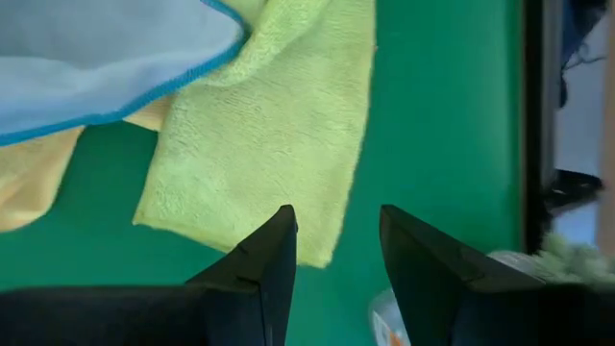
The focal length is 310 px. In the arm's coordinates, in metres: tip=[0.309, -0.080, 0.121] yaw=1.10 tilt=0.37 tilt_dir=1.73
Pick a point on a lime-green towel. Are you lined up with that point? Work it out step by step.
Lime-green towel: pixel (259, 148)
Spot straight below the gripper: (271, 176)
Gap right in the picture: about -0.008 m
Gap up in the picture: about 0.020 m
Picture right, in the arm's axes = (cos(yaw), sin(yaw)) = (cos(1.10), sin(1.10)) = (0.454, 0.891)
Picture up, in the arm's axes = (-sin(yaw), cos(yaw)) = (-0.891, 0.454)
Move = gap right * picture right + gap up * picture up = -0.008 * (0.454, 0.891) + 0.020 * (-0.891, 0.454) = (-0.021, 0.002) m
Target = tip + move = (0.309, -0.080) + (-0.021, 0.002) = (0.288, -0.078) m
Length of the move = sqrt((-0.021)^2 + 0.002^2) = 0.021 m
Lined up (within 0.02 m)? 0.021 >= 0.02, so no
